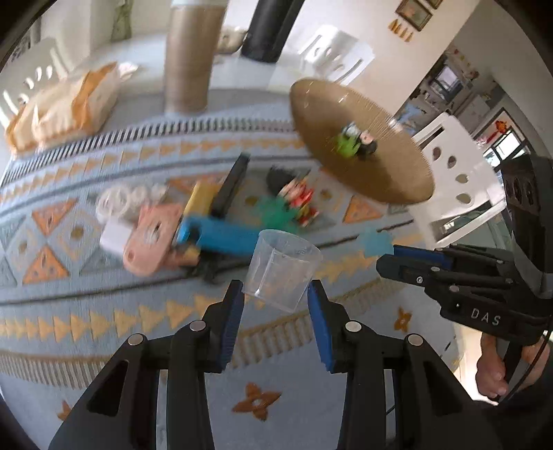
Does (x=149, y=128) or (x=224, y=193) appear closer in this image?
(x=224, y=193)

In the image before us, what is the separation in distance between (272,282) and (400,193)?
1.013 feet

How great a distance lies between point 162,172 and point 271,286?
183 mm

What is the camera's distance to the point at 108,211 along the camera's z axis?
0.516ft

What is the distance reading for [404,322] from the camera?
21.9 cm

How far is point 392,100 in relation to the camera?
1.173 m

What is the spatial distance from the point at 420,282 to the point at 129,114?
0.399 metres

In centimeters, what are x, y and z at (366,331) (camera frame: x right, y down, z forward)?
(3.7, 4.0, 7.3)

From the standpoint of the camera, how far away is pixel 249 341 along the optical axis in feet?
0.538

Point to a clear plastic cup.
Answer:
[282, 270]

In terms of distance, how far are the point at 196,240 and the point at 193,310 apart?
63 mm

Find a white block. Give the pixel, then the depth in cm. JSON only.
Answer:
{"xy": [114, 238], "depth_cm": 13.9}

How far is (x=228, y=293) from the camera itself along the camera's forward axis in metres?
0.103

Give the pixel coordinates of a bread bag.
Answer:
(62, 107)

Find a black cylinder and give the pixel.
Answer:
[270, 27]

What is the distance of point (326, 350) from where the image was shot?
0.072 metres

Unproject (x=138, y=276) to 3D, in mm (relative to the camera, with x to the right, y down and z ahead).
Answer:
(-120, 40, 157)

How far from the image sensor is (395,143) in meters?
0.333

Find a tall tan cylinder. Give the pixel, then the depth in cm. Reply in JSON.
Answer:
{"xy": [190, 58], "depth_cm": 17.8}

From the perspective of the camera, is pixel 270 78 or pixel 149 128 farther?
pixel 270 78

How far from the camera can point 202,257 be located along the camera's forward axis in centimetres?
16.5

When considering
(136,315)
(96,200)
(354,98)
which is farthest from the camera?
(354,98)
